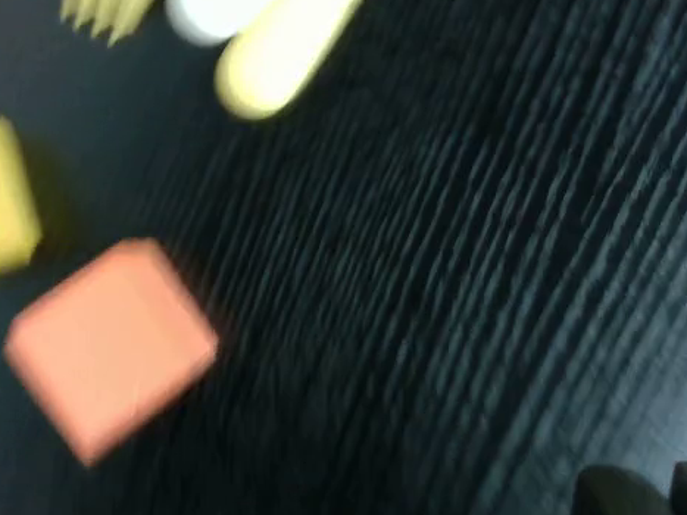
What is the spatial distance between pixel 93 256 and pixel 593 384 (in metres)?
0.14

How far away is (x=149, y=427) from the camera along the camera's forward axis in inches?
10.00

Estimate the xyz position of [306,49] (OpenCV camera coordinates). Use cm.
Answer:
(-1.0, -5.7, 24.9)

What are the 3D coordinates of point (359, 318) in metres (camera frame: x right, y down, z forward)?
(0.005, 0.017, 0.251)

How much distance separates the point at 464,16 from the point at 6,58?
12.9cm

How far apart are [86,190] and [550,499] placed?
158 millimetres

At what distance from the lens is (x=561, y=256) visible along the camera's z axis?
249 millimetres

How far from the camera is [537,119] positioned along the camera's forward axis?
24.8 cm

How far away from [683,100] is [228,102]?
0.403 ft

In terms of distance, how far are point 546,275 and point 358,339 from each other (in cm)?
5.5

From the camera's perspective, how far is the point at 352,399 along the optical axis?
0.825ft

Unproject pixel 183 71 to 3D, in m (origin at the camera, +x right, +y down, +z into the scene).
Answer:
(-0.045, -0.052, 0.252)

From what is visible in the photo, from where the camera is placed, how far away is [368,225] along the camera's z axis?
0.821 ft

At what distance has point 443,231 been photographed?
25.0 centimetres

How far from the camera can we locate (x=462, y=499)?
0.25m

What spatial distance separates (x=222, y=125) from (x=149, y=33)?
3.3cm

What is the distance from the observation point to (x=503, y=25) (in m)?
0.25

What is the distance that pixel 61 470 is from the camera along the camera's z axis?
0.838 feet
